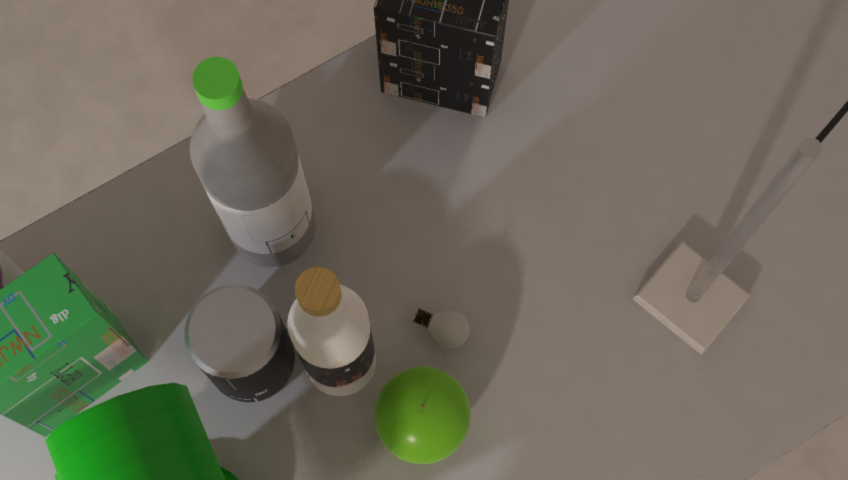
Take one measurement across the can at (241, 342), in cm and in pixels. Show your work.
True size ≈ 7.2 cm
Endpoints: (205, 374), (277, 311)
Apparent size = √((277 − 205)² + (374 − 311)²) = 96 px
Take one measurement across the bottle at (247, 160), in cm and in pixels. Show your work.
True size ≈ 7.4 cm
Endpoints: (202, 183), (293, 138)
Apparent size = √((293 − 202)² + (183 − 138)²) = 102 px
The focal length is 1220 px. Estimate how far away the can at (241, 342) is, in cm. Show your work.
Depth = focal length × true size ÷ apparent size = 1220 × 7.2 ÷ 96 = 91.5 cm
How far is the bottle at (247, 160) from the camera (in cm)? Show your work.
Depth = focal length × true size ÷ apparent size = 1220 × 7.4 ÷ 102 = 88.5 cm
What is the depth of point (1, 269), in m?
0.937
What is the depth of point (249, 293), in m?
0.935
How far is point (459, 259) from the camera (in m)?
1.058
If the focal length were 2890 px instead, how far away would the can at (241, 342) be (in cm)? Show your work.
Depth = focal length × true size ÷ apparent size = 2890 × 7.2 ÷ 96 = 216.8 cm
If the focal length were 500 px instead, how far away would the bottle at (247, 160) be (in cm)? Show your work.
Depth = focal length × true size ÷ apparent size = 500 × 7.4 ÷ 102 = 36.3 cm
